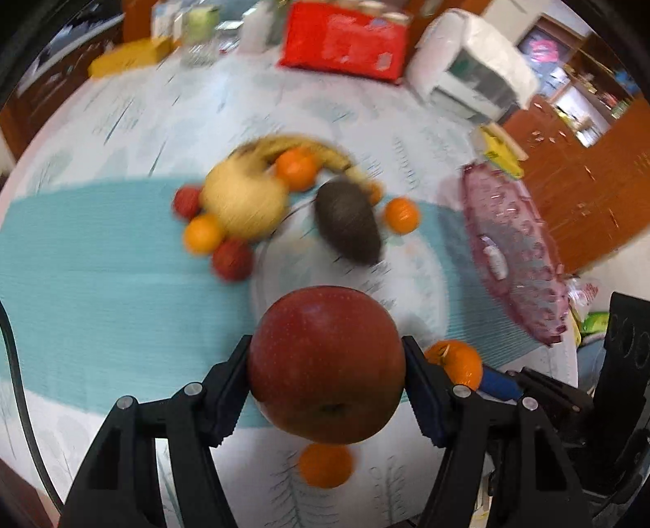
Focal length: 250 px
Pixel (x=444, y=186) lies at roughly 34.7cm from the camera.
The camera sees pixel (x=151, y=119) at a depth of 23.7cm.
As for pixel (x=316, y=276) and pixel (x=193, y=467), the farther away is pixel (x=316, y=276).
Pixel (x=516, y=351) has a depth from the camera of 26.3cm.
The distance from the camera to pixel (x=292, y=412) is 7.5cm.
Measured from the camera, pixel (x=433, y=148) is 39.4cm away.
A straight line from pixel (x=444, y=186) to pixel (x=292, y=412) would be 37.6cm long.
